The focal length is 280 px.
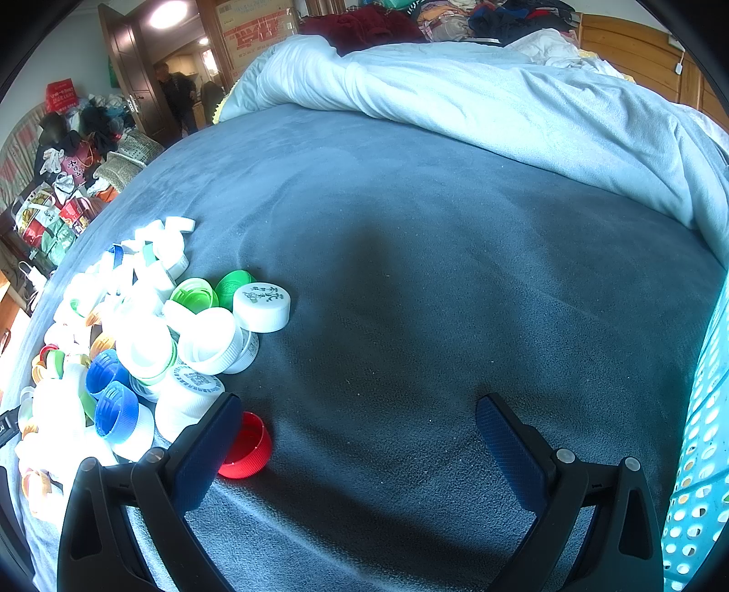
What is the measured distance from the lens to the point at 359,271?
0.527 feet

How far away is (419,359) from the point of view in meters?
0.120

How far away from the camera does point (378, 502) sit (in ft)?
0.281

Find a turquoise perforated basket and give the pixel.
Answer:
(702,456)

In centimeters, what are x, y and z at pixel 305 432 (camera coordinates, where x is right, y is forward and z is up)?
(-2.2, 10.7, -4.9)

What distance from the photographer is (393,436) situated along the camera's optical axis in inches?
3.99

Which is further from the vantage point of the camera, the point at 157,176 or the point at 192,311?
the point at 157,176

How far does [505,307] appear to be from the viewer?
13.0 cm

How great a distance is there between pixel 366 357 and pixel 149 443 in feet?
0.395

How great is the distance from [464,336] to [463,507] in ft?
0.249

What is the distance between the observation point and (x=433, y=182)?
0.220 metres

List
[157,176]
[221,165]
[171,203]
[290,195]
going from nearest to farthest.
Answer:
[290,195]
[171,203]
[221,165]
[157,176]

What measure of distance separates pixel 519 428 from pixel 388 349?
0.221ft

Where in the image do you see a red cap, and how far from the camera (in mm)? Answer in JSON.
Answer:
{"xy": [244, 449], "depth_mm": 94}

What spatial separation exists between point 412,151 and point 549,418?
291 millimetres

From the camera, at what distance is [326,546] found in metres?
0.076

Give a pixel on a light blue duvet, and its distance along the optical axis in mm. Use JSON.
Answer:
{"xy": [479, 105], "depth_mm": 268}

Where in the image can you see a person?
[176,98]

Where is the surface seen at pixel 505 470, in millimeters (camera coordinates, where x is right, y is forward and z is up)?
(50, 75, -53)

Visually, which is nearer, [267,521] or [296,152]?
[267,521]

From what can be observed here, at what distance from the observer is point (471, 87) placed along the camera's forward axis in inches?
11.43
